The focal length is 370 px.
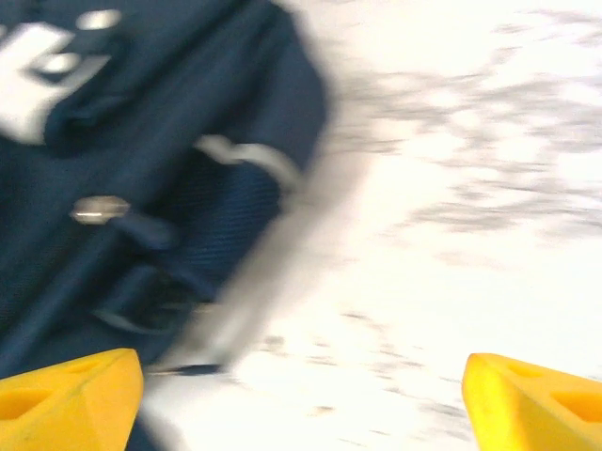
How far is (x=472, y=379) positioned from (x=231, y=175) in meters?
0.158

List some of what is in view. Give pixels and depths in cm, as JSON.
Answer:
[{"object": "bag", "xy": [142, 141], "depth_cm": 18.8}]

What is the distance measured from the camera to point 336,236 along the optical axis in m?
0.253

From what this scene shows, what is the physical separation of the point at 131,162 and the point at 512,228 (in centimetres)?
23.1

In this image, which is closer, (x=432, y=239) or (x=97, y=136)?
(x=97, y=136)

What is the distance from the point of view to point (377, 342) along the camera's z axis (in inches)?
8.64

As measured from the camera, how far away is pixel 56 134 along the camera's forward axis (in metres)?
0.175

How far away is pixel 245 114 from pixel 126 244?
0.101 metres

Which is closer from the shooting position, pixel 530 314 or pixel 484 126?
pixel 530 314

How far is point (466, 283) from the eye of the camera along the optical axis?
0.228 m

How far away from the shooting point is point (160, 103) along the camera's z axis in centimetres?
19.7

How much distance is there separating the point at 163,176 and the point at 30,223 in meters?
0.063

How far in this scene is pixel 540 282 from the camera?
223mm

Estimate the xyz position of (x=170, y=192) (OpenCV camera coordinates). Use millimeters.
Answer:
(-72, -20, 204)

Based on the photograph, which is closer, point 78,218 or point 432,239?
point 78,218

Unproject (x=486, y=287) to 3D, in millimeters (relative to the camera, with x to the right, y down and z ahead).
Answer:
(114, 36, 225)

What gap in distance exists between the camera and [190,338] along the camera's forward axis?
23.4 centimetres

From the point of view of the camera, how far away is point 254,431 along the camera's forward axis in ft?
0.678
